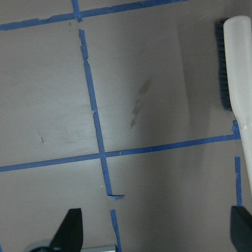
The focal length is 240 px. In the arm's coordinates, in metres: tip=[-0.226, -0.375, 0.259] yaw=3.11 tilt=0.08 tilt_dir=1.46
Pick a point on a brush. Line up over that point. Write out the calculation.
Brush: at (242, 100)
Spot straight below the gripper: (144, 128)
Gap right in the picture: about 0.142 m
Gap up in the picture: about 0.053 m
Picture right, in the arm's axes = (cos(yaw), sin(yaw)) = (cos(3.11), sin(3.11)) = (-1.000, 0.032)
Picture up, in the arm's axes = (-sin(yaw), cos(yaw)) = (-0.032, -1.000)
Move = gap right * picture right + gap up * picture up = 0.142 * (-1.000, 0.032) + 0.053 * (-0.032, -1.000) = (-0.144, -0.048) m
Goal = tip + move = (-0.226, -0.375) + (-0.144, -0.048) = (-0.370, -0.423) m
Distance to move = sqrt((-0.144)^2 + (-0.048)^2) = 0.152 m
Lined up before moving (within 0.02 m)? 0.152 >= 0.02, so no
